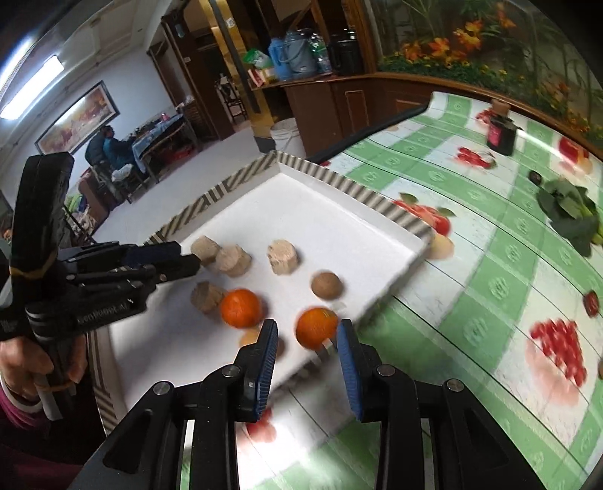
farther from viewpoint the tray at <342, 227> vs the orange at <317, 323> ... the tray
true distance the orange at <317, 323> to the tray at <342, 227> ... 11 cm
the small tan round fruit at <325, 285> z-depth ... 17 cm
